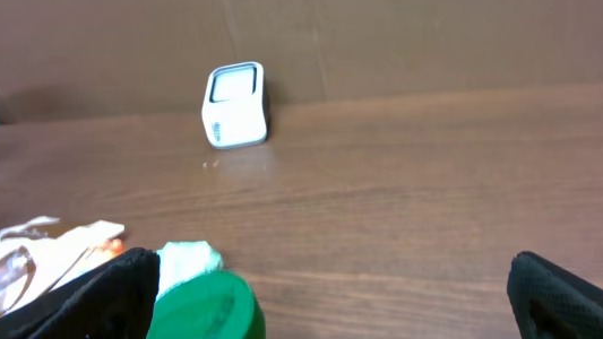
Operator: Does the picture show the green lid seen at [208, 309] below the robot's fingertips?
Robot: Yes.
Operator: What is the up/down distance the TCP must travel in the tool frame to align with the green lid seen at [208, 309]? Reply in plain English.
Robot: The green lid seen at [208, 309] is 100 millimeters down.
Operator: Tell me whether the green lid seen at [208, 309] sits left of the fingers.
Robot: yes
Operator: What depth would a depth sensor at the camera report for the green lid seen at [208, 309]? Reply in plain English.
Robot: About 200 millimeters.
